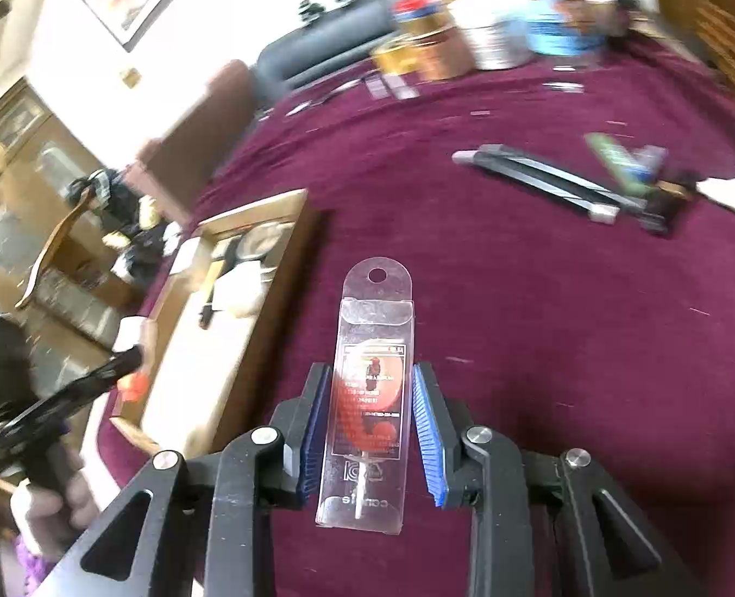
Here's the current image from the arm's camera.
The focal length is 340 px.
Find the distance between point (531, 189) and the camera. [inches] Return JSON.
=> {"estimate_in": 9.0}
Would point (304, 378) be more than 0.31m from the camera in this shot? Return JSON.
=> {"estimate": false}
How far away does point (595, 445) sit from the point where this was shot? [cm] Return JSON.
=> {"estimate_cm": 13.1}
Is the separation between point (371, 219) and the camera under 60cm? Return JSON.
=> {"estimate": true}
